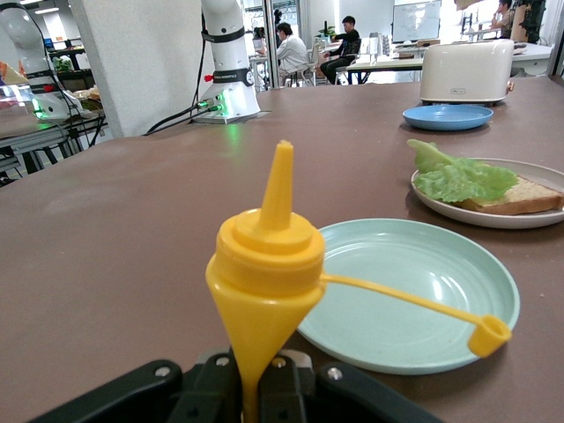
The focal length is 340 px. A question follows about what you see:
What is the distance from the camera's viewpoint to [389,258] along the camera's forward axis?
0.35 metres

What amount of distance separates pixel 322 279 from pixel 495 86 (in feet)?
3.47

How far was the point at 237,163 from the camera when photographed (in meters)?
0.69

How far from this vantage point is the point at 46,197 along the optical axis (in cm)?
61.9

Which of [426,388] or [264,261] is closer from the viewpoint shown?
[264,261]

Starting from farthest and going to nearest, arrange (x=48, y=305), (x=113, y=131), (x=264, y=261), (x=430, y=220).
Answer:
1. (x=113, y=131)
2. (x=430, y=220)
3. (x=48, y=305)
4. (x=264, y=261)

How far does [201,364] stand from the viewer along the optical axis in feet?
0.40

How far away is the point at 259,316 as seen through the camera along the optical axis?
0.347 feet

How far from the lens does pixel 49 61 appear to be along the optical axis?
1481 mm

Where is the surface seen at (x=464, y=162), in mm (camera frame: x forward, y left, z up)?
(459, -245, 69)

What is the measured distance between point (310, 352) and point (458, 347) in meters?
0.10

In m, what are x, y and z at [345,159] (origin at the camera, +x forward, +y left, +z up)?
(0.656, -0.118, 0.104)

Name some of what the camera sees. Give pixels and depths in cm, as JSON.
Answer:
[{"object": "pointed nozzle", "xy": [267, 265], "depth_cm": 10.3}, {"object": "ruffled green lettuce leaf", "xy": [455, 175], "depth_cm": 43.0}, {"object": "brown table", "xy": [107, 237], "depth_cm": 46.0}, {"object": "round beige plate", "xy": [493, 217], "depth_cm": 37.0}, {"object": "round mint-green plate", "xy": [401, 330], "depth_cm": 26.3}, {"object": "cream toaster", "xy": [466, 71], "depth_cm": 94.3}]

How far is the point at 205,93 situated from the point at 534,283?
1.04m

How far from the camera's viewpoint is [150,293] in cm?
34.3

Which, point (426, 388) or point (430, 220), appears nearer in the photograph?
point (426, 388)

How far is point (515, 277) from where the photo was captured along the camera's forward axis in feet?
1.04

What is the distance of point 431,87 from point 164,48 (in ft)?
3.06
